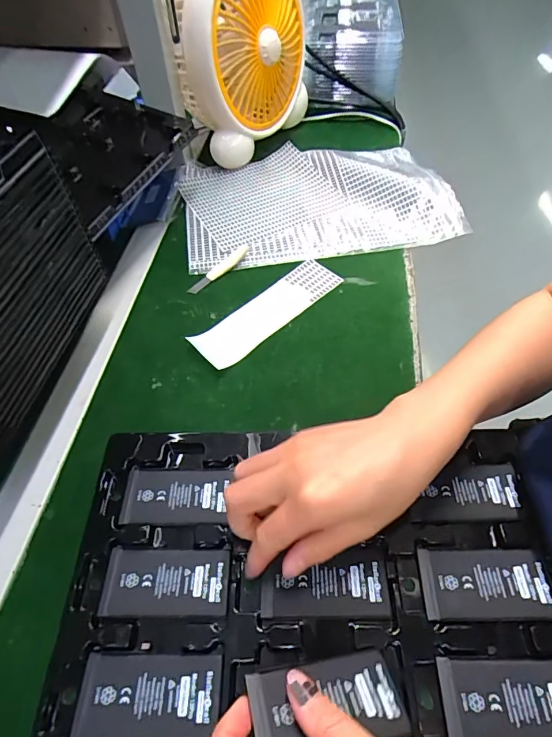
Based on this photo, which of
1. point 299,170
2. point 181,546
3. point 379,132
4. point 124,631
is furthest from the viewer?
point 379,132

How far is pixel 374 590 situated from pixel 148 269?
0.397 m

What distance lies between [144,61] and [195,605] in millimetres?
753

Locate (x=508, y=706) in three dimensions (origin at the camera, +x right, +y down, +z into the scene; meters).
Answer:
(0.135, 0.196, 0.249)

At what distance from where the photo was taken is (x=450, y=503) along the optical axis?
12.66 inches

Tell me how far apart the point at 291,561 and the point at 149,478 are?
0.439 ft

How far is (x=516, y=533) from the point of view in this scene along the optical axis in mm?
305

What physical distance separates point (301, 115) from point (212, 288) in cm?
39.8

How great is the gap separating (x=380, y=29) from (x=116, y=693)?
2.940 feet

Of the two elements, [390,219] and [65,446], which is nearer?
[65,446]

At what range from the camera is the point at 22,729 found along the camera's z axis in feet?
0.843

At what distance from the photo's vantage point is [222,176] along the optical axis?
61.2cm

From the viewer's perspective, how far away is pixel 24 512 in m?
0.330

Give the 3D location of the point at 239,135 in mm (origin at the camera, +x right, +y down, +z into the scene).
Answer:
(-50, -325, 598)

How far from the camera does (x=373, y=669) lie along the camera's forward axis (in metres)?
0.250

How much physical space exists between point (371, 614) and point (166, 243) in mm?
446

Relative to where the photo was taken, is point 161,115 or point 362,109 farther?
point 362,109

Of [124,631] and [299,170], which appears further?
[299,170]

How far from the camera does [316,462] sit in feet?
0.877

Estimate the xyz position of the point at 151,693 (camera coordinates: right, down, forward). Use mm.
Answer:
(-75, 196, 259)

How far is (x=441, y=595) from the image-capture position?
0.285 metres

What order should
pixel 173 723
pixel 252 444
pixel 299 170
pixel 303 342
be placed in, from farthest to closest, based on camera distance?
pixel 299 170 > pixel 303 342 > pixel 252 444 > pixel 173 723

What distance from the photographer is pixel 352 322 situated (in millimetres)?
441
